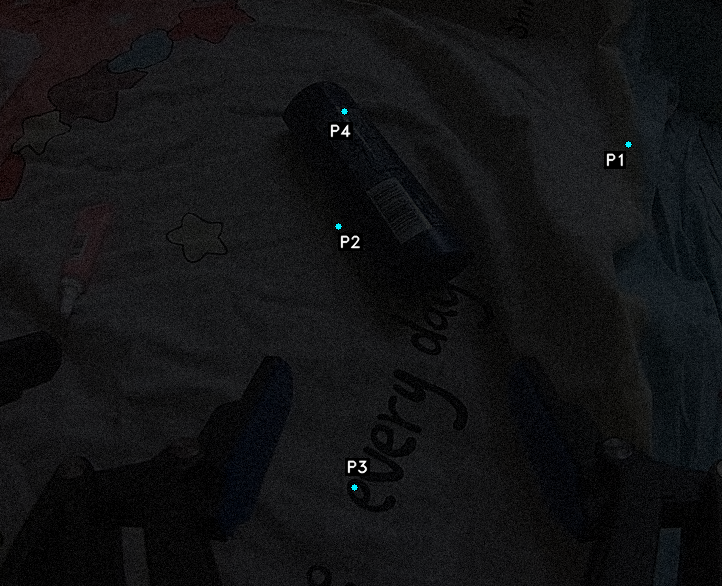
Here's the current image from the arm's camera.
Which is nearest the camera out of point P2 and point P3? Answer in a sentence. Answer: Comparing point P2 with point P3, the nearer to the camera is point P3.
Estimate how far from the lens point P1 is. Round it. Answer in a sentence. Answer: Point P1 lies at roughly 9 inches from the camera.
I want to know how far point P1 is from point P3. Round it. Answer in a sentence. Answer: Point P1 and point P3 sit about 11 inches from each other.
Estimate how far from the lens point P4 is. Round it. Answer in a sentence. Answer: The camera sees point P4 at a depth of 8 inches.
